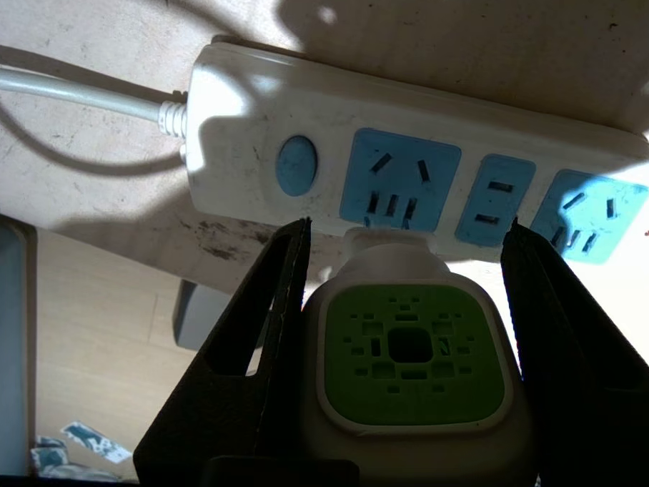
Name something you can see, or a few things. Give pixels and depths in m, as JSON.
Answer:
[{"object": "power strip", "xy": [410, 148], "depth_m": 0.147}]

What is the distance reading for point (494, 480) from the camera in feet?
0.24

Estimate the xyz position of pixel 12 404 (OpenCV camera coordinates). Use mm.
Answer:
(-926, 482, 1466)

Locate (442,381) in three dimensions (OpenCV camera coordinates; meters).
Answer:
(0.022, 0.025, 0.083)

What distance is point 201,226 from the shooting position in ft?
0.68

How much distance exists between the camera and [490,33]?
0.15m

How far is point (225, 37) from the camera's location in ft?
0.53

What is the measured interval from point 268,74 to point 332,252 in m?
0.08

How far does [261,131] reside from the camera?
15.0 centimetres

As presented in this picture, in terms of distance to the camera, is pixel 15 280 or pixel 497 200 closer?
pixel 497 200

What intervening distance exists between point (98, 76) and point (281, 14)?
70 millimetres

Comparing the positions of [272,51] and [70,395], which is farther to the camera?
[70,395]

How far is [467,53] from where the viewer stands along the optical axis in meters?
0.15

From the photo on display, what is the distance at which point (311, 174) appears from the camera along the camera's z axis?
0.16m

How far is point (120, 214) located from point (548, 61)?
17.7 cm

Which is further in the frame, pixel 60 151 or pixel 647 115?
pixel 60 151

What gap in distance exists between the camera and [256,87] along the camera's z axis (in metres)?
0.14

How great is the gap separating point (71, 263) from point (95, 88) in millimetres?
1268
